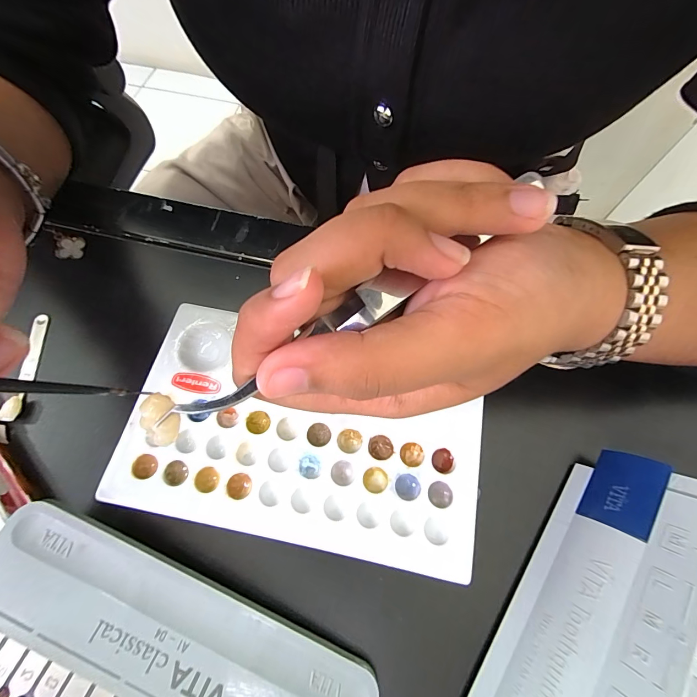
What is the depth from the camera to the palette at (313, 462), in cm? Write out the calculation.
Edges: (134, 404), (477, 484)
Real span across the line of sight: about 15.5 cm
Span in the image = sqrt((477 - 134)^2 + (484 - 404)^2) = 352 px
Focal length: about 340 px
Distance from the camera = focal length * real span / span in the image = 340 * 15.5 / 352 = 15.0 cm
